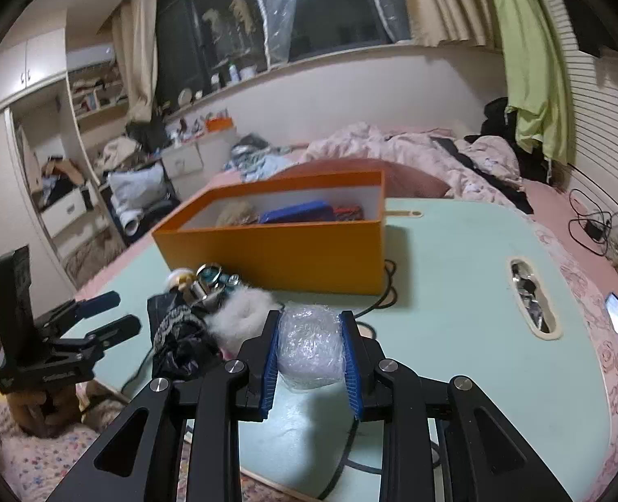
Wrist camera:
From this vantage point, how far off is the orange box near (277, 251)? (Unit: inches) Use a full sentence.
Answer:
In camera coordinates, the orange box near (277, 251) has a depth of 7.7in.
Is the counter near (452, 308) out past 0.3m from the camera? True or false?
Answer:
False
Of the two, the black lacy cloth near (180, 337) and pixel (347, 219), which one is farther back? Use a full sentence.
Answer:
Measured from the camera, the farther of the black lacy cloth near (180, 337) and pixel (347, 219) is pixel (347, 219).
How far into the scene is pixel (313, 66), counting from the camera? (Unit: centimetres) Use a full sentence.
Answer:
Pixel (313, 66) is at a depth of 116.3cm.
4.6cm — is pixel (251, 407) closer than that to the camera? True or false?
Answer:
False
